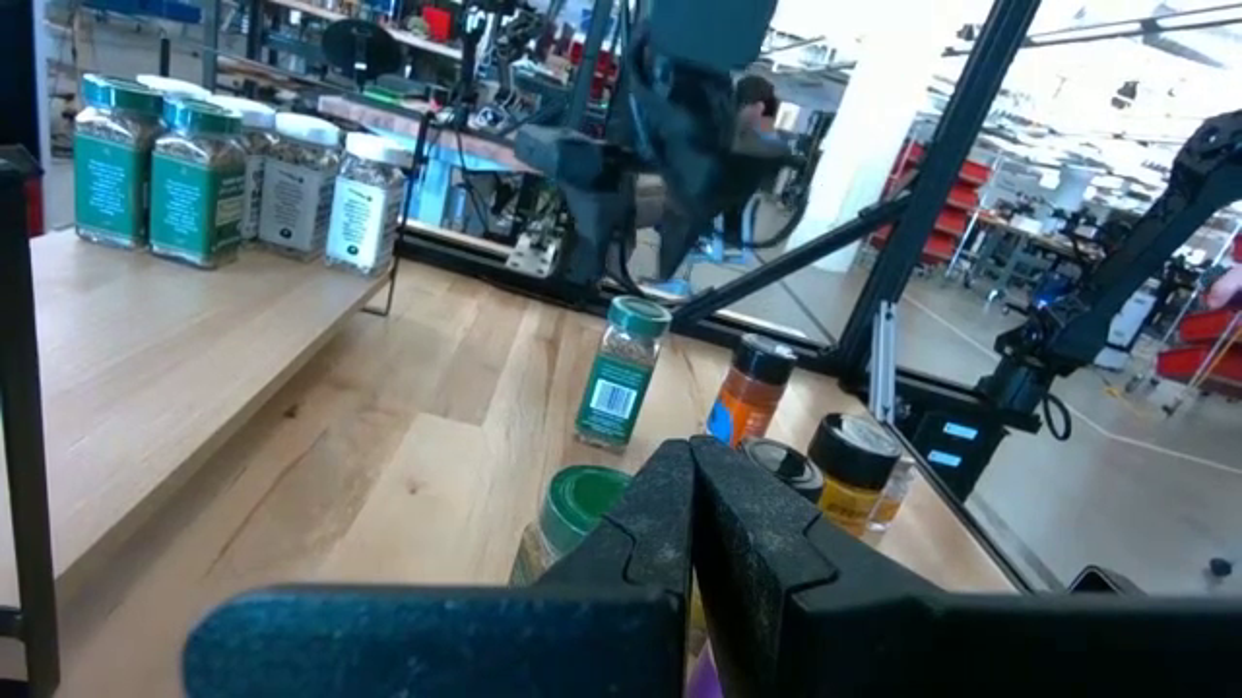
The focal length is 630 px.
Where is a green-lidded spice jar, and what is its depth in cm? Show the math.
Pixel: (119, 119)
Edge pixels: (103, 243), (123, 79)
Size in pixels = sqrt((123 - 103)^2 + (243 - 79)^2) = 165 px
Physical size ≈ 10.9 cm
Depth = focal length * physical size / size in pixels = 630 * 10.9 / 165 = 41.6 cm
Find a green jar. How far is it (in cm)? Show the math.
Pixel: (200, 154)
Edge pixels: (196, 266), (201, 101)
Size in pixels = sqrt((201 - 196)^2 + (266 - 101)^2) = 165 px
Physical size ≈ 10.9 cm
Depth = focal length * physical size / size in pixels = 630 * 10.9 / 165 = 41.6 cm
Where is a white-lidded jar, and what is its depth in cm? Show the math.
Pixel: (369, 196)
Edge pixels: (356, 270), (380, 139)
Size in pixels = sqrt((380 - 356)^2 + (270 - 139)^2) = 133 px
Physical size ≈ 10.6 cm
Depth = focal length * physical size / size in pixels = 630 * 10.6 / 133 = 50.2 cm
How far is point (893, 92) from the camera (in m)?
3.829
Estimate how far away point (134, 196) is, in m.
0.413
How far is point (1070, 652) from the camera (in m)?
0.034
